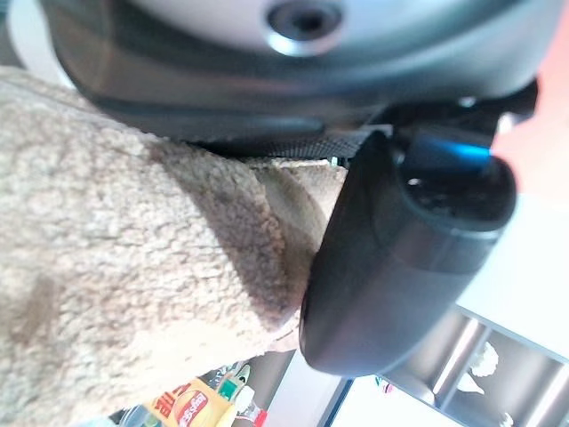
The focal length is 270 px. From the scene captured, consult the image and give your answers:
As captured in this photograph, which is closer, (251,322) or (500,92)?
(500,92)

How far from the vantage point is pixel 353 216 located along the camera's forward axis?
0.210 feet

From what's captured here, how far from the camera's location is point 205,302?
0.224 feet

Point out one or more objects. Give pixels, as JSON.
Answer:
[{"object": "cloth", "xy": [116, 266]}]

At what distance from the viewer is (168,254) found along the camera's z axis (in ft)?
0.217

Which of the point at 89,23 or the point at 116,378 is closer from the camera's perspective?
the point at 89,23

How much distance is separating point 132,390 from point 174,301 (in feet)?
0.092

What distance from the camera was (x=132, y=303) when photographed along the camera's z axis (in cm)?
6.4

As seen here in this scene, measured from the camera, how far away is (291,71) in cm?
4.7

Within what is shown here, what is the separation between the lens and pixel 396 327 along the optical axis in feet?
0.225

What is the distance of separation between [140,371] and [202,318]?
0.022 m

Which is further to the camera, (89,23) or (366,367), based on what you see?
(366,367)

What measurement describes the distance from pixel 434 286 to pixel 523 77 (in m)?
0.043

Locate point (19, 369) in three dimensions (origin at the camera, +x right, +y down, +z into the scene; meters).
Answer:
(-0.054, 0.028, 0.051)

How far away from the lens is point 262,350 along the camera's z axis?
0.083 metres

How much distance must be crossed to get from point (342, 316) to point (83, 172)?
0.071 meters

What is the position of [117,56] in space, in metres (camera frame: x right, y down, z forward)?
(-0.030, -0.028, 0.045)

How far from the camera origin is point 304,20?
0.040 metres
